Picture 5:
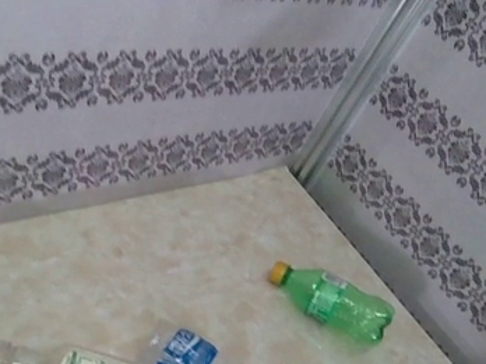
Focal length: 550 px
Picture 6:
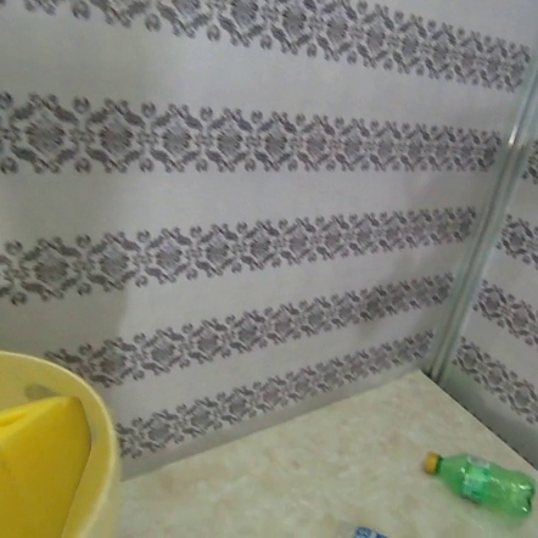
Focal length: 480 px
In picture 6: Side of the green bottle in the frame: right.
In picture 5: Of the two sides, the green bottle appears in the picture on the right.
